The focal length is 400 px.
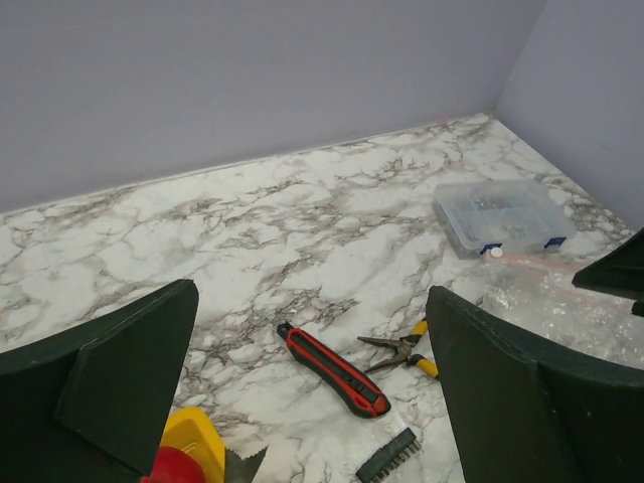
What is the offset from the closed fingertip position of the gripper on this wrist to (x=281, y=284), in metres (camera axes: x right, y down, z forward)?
(-0.053, 0.033, 0.394)

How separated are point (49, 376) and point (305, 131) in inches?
27.34

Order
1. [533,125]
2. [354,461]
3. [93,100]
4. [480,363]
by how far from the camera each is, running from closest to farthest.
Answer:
[480,363] < [354,461] < [93,100] < [533,125]

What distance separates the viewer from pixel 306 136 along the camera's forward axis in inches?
28.95

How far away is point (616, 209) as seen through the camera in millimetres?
758

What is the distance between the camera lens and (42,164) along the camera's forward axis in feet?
1.81

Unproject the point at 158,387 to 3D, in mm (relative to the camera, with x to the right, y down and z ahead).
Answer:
(-50, 42, 117)

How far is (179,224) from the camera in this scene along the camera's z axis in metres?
0.59

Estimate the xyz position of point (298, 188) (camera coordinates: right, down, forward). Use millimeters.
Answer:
(-45, -98, 674)

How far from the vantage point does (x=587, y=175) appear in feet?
2.59

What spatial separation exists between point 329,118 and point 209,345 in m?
0.46

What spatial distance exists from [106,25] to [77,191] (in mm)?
255

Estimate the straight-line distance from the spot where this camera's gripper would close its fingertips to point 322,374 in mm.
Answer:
334

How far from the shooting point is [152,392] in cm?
11.3

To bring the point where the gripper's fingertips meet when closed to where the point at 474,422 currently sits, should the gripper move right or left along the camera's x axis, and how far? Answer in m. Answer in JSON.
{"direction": "right", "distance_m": 0.045}

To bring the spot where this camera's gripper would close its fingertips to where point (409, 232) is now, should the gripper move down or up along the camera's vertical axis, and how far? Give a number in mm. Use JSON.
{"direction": "up", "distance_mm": 40}

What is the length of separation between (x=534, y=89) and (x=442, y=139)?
233mm

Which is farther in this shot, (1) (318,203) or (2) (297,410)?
(1) (318,203)

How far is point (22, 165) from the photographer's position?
540mm

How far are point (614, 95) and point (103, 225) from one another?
896mm

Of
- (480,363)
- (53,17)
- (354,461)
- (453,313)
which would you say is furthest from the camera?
(53,17)

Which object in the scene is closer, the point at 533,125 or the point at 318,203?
the point at 318,203

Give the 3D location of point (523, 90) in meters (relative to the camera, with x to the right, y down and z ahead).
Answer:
(0.439, -0.344, 0.861)

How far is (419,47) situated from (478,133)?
0.25 meters

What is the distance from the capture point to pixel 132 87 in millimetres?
532

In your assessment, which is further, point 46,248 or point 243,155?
point 243,155

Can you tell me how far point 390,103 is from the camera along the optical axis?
2.531 ft
